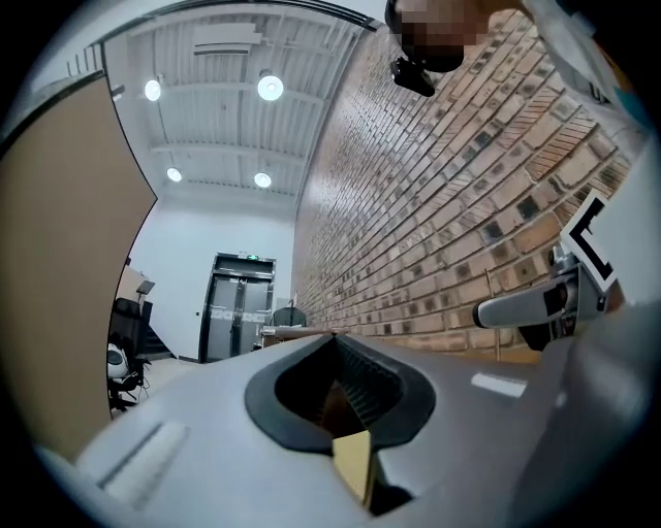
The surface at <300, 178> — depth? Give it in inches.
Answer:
Its depth is about 179.0 inches.
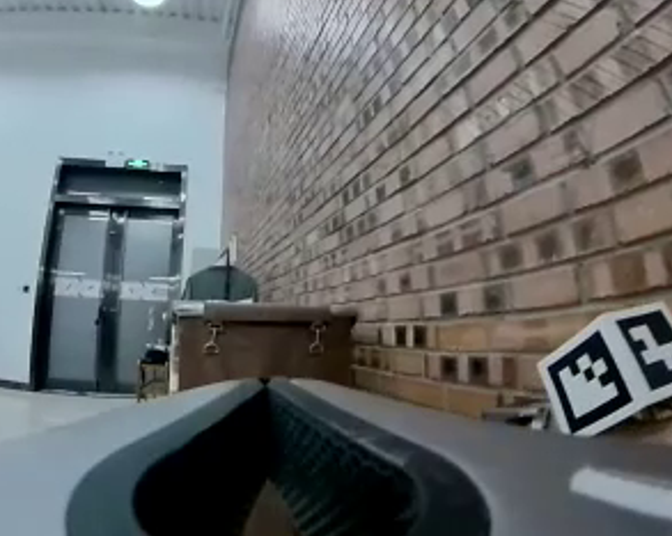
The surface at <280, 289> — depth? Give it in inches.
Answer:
Its depth is about 68.6 inches.
